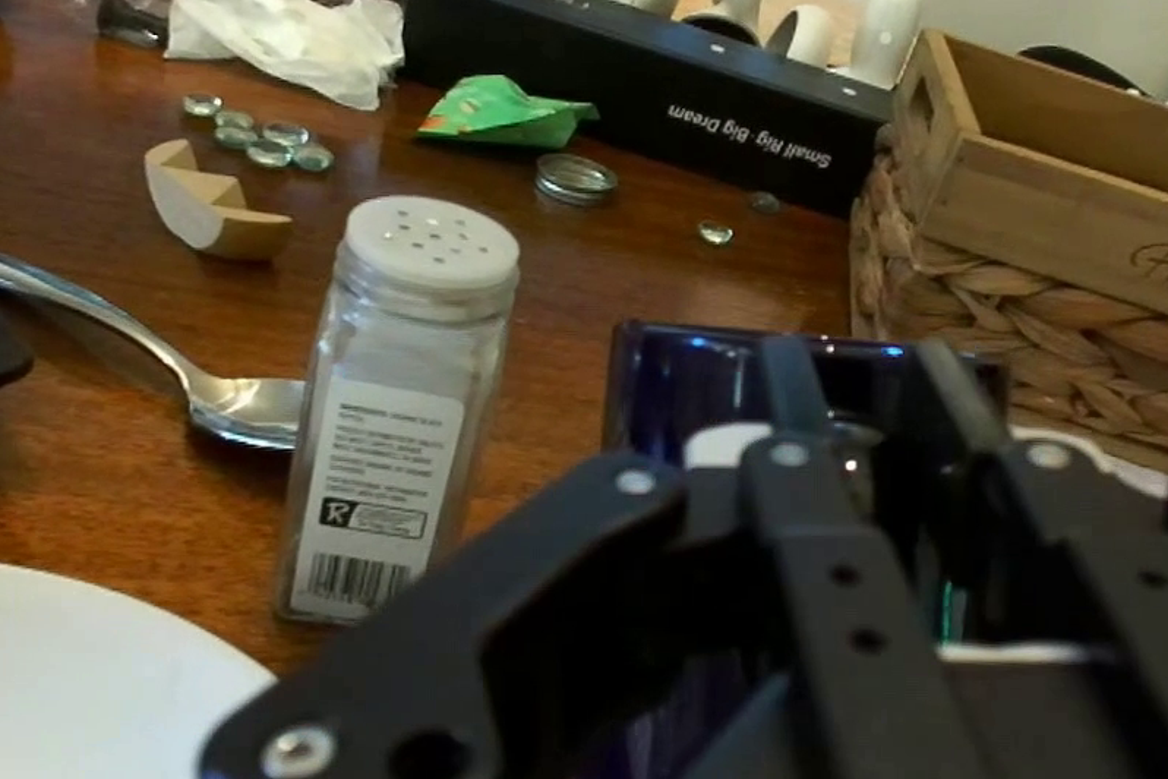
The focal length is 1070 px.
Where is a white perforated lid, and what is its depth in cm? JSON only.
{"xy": [422, 240], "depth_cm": 24.3}
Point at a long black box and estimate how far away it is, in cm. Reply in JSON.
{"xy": [754, 119], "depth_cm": 63.4}
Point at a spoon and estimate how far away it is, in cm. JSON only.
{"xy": [246, 409], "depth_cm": 32.1}
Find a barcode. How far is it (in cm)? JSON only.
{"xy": [357, 580], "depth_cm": 26.6}
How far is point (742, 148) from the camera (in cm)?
64.3
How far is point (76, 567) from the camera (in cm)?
27.0
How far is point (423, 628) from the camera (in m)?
0.095
